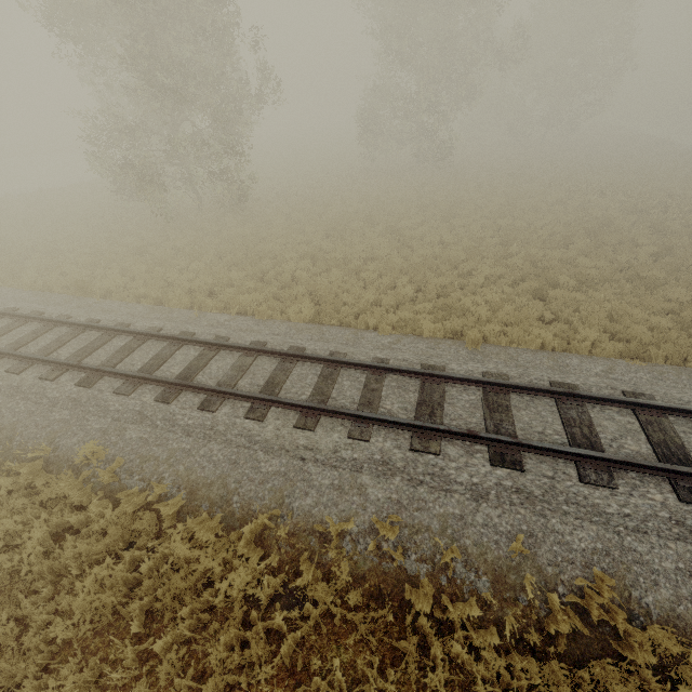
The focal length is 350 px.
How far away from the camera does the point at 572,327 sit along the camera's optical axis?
33.8 feet

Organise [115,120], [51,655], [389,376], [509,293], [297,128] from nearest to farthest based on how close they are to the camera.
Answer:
[51,655] → [389,376] → [509,293] → [115,120] → [297,128]

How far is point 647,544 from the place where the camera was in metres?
5.02

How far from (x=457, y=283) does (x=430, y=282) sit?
4.66ft

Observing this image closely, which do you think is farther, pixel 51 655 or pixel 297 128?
pixel 297 128

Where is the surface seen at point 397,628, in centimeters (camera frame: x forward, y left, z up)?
(477, -71, -389)

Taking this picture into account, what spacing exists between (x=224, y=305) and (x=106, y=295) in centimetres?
499

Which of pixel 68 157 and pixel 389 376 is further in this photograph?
pixel 68 157

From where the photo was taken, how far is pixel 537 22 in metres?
33.7

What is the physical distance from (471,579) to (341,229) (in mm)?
15101

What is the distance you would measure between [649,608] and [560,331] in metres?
7.23

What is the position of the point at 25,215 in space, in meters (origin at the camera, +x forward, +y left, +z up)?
(21.47, 19.89, 8.08)

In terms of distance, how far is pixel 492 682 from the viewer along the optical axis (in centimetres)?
424

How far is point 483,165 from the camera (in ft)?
96.5

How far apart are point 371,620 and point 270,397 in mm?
4086

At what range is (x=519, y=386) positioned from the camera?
23.7ft

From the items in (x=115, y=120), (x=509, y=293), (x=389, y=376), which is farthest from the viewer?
(x=115, y=120)

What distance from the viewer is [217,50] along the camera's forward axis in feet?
47.9

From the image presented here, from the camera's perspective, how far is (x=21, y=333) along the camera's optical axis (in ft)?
32.4

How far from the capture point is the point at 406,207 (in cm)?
1992

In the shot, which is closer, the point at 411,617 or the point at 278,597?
the point at 411,617
